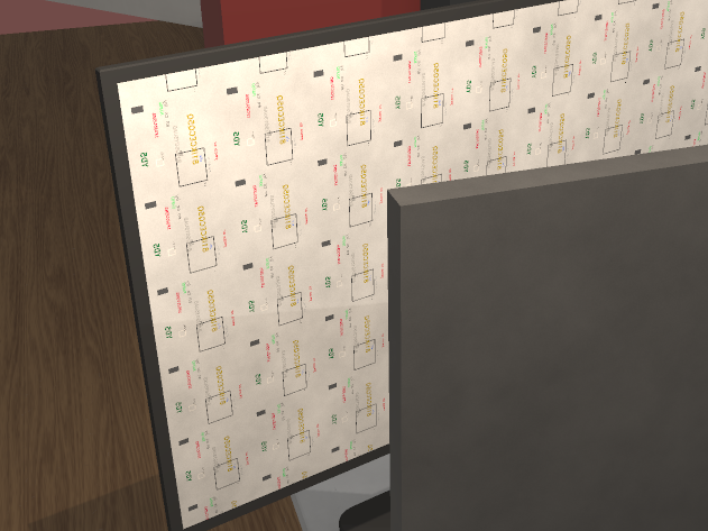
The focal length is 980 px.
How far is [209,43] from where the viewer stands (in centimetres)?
269.1

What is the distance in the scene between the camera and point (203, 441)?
2.294 ft

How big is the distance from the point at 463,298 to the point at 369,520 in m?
0.503

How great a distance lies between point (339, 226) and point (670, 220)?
0.854 feet

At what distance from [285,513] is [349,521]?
1002mm

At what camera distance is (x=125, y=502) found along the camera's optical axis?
193.1cm

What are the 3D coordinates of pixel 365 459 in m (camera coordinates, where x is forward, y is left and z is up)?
(0.797, -0.009, -0.158)

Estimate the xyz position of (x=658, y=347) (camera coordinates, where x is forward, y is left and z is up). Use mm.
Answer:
(527, -165, -44)

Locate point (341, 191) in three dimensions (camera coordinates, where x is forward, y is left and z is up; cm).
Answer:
(67.7, 0.8, 5.1)

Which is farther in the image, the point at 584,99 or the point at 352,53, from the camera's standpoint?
the point at 584,99

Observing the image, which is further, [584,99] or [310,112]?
[584,99]

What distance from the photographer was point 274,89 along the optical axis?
61.9 centimetres

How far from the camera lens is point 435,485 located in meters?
0.526

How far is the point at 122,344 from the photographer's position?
2449 mm

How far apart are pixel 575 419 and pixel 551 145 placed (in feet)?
0.971

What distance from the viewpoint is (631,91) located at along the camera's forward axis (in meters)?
0.791

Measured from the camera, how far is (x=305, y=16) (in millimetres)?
2444

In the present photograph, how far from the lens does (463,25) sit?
67.7 centimetres

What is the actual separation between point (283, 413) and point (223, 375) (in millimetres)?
67

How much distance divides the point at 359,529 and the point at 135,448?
1265mm
